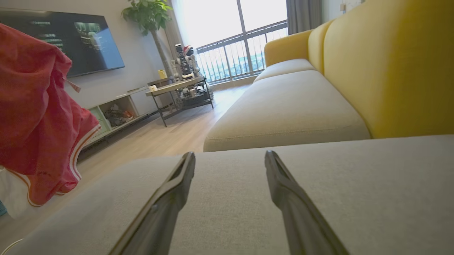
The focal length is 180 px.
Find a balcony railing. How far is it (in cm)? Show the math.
Location: (231, 58)
Opposite edges: (240, 34), (252, 75)
Size in the image = √((252 − 240)² + (75 − 34)²) = 43 px
Real size ≈ 84.6 cm
Depth = focal length × real size ÷ size in the image = 180 × 84.6 ÷ 43 = 354.1 cm
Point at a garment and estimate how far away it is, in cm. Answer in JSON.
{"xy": [46, 160], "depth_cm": 28.5}
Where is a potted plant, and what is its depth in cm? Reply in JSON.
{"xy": [145, 11], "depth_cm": 276.4}
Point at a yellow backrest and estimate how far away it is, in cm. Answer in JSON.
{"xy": [388, 56], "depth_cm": 40.6}
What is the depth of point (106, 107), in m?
2.446
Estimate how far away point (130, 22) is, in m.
2.892
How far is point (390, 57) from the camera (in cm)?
40.1
